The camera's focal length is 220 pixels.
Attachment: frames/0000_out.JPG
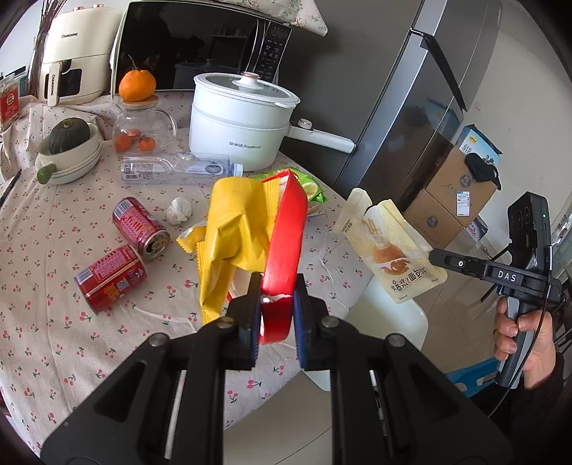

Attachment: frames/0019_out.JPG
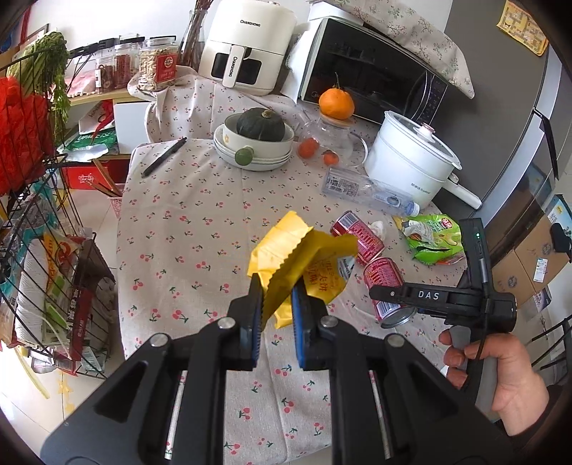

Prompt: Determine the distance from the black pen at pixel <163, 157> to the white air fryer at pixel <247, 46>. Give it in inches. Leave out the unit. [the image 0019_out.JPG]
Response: 14.3

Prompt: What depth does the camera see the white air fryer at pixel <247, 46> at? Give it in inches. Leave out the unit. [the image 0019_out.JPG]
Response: 16.9

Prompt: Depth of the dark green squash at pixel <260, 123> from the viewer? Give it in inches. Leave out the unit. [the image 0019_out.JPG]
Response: 15.5

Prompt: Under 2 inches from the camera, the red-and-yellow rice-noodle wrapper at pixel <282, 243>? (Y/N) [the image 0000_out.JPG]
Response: N.

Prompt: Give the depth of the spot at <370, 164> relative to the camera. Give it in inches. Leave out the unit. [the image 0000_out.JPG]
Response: 22.4

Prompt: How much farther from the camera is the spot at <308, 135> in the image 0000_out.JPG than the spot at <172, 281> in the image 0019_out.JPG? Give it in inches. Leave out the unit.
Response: 10.9

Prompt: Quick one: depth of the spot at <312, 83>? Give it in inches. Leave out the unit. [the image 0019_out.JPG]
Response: 18.0

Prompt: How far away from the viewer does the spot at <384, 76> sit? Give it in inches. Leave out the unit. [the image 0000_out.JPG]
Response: 17.6

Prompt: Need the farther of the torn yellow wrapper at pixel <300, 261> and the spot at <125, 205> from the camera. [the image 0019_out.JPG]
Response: spot at <125, 205>

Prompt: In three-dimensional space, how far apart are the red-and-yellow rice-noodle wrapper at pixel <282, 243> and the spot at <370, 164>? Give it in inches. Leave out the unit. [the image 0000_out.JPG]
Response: 22.2

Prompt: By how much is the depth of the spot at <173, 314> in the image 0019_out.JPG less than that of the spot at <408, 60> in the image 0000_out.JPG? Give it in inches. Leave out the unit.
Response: 6.3

